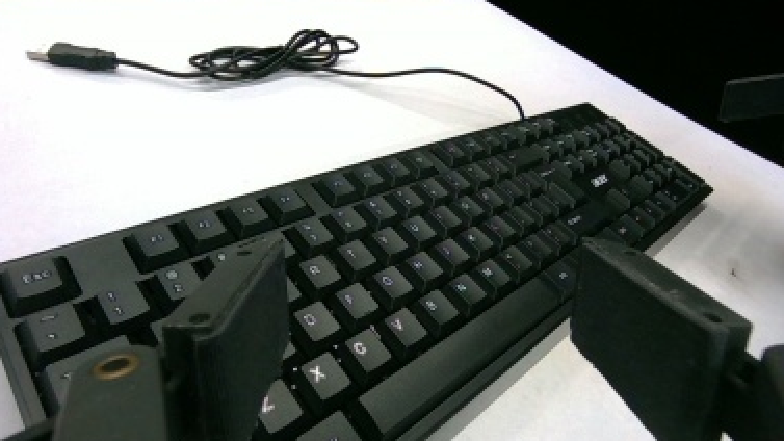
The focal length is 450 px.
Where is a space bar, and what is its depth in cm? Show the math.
Pixel: (400, 400)
Edges: (441, 342), (469, 378)
Apparent span = √((469 - 441)² + (378 - 342)²) = 46 px
Actual span ≈ 1.7 cm
Depth = focal length · actual span / apparent span = 450 · 1.7 / 46 = 16.6 cm
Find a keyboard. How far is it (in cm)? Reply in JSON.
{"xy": [433, 231], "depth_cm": 21.7}
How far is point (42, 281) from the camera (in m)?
0.15
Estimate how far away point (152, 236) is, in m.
0.17
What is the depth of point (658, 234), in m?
0.29
